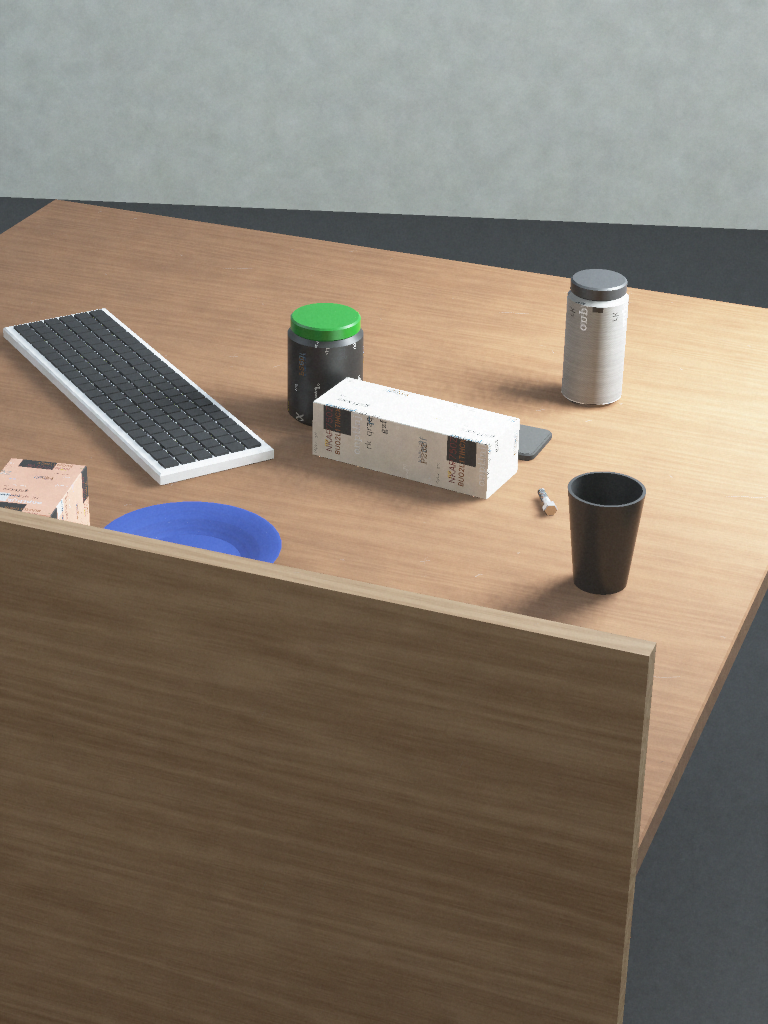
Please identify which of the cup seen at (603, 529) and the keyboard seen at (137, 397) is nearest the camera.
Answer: The cup
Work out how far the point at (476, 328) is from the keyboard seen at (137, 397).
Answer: 0.45 m
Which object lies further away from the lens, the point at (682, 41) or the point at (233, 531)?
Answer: The point at (682, 41)
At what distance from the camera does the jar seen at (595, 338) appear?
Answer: 2.30 m
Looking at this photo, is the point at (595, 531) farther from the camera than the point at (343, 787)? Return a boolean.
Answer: True
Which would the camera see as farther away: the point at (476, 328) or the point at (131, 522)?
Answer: The point at (476, 328)
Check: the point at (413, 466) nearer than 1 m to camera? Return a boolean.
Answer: False
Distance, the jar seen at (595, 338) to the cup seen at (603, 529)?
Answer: 0.42 m
